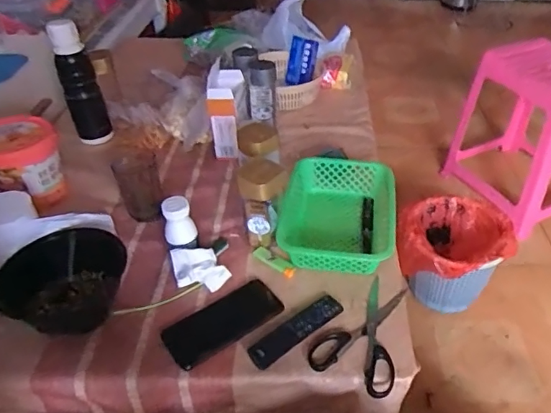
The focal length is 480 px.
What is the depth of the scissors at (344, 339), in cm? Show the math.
Opposite edges: (406, 287), (363, 380)
True size across the view ~ 14.6 cm
Size in pixels = sqrt((406 - 363)**2 + (380 - 287)**2) = 102 px
Depth = focal length * true size / size in pixels = 480 * 14.6 / 102 = 68.7 cm
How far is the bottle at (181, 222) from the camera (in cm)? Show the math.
Opposite edges: (175, 195), (183, 248)
True size across the view ~ 8.2 cm
Size in pixels = sqrt((183 - 175)**2 + (248 - 195)**2) = 54 px
Depth = focal length * true size / size in pixels = 480 * 8.2 / 54 = 72.9 cm
